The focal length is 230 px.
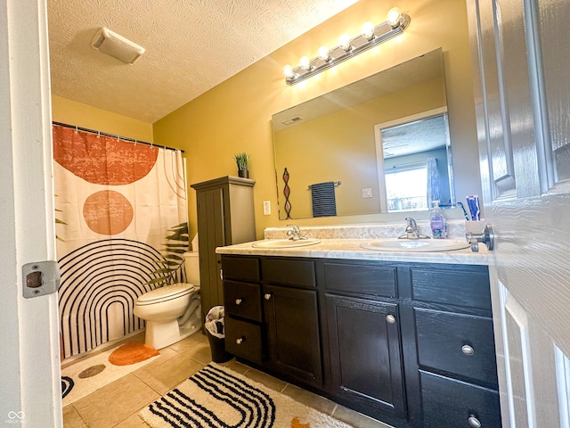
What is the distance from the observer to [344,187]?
162cm

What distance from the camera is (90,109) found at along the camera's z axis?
2.46m

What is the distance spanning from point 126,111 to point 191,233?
161cm

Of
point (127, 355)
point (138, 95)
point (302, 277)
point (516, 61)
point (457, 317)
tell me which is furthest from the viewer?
point (138, 95)

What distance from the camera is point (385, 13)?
1.45m

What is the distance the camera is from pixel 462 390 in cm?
84

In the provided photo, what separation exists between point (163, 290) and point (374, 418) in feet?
5.98

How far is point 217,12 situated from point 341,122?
1131 millimetres

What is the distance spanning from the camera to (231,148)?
2.24 metres

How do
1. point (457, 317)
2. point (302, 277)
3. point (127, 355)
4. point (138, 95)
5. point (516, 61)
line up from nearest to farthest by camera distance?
point (516, 61) < point (457, 317) < point (302, 277) < point (127, 355) < point (138, 95)

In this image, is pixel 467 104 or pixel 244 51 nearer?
pixel 467 104

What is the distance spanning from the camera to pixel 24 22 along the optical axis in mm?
431

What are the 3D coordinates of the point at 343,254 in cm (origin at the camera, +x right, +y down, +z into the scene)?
(28, 20, 110)

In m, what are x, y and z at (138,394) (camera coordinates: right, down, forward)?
(-0.90, 1.11, 1.39)

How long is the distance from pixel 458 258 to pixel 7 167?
4.07 feet

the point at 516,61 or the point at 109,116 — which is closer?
the point at 516,61

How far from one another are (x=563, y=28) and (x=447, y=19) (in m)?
1.51

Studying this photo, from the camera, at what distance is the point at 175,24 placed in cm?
162

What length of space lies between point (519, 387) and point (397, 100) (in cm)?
146

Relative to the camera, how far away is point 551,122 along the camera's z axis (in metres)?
0.26

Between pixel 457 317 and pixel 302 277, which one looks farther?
pixel 302 277

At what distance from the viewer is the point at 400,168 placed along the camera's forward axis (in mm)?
1404

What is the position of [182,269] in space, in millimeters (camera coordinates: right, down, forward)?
(-1109, 600, 2434)
